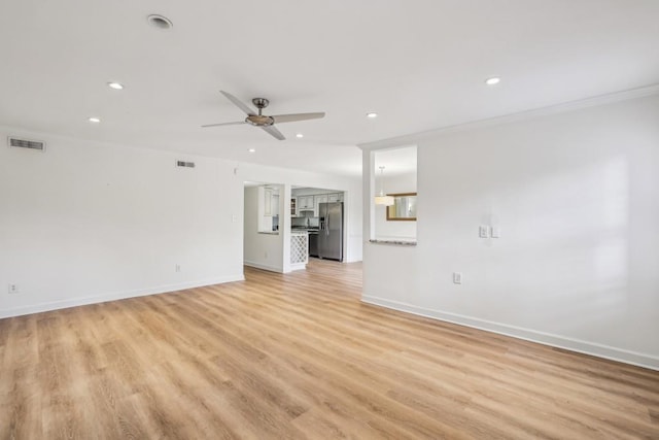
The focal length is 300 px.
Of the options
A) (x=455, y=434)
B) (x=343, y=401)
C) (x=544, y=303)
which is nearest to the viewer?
(x=455, y=434)

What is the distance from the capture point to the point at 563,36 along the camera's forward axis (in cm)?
188

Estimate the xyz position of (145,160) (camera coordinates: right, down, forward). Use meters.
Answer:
(-3.03, -0.99, 4.88)

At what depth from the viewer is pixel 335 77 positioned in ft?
8.07

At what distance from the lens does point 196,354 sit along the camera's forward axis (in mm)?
2779

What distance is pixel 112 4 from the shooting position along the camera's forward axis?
1.62 metres

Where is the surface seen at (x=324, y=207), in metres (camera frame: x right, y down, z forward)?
(-0.14, -0.38, 9.16)

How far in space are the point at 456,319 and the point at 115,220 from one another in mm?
5156

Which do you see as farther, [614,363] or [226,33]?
[614,363]

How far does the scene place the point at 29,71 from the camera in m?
2.37

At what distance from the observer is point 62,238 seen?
13.7ft

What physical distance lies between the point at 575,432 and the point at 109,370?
11.2ft

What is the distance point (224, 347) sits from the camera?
294 centimetres

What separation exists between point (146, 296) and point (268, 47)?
14.8 ft

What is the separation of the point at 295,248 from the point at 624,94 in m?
6.35

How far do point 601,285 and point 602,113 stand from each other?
5.39ft

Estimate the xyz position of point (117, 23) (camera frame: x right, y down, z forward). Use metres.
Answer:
(-1.27, -1.18, 1.78)

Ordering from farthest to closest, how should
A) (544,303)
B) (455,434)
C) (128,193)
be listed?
(128,193) > (544,303) > (455,434)

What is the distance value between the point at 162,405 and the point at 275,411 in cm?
79

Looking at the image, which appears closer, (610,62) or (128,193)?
(610,62)

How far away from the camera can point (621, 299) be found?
2738 millimetres

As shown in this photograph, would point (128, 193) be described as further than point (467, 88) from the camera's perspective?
Yes

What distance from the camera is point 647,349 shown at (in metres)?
2.62
